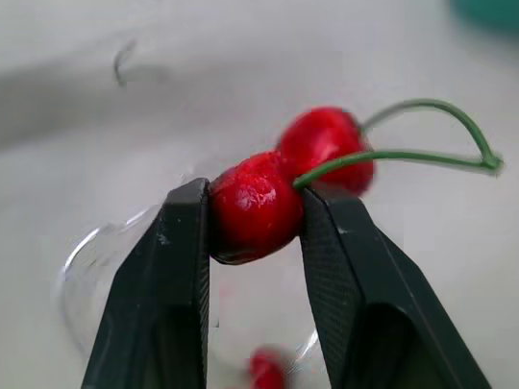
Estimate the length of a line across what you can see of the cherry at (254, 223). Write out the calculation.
True span ≈ 2.1 cm
Opposite edges: (228, 171), (269, 252)
Span in the image = √((269 - 228)² + (252 - 171)²) = 91 px
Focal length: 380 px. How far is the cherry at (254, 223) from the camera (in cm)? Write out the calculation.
Distance from the camera = focal length × true span / span in the image = 380 × 2.1 / 91 = 8.8 cm
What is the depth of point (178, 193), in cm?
8.7
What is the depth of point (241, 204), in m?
0.08
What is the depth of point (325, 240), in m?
0.07
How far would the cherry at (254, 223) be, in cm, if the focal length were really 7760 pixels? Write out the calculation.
Distance from the camera = focal length × true span / span in the image = 7760 × 2.1 / 91 = 179.1 cm
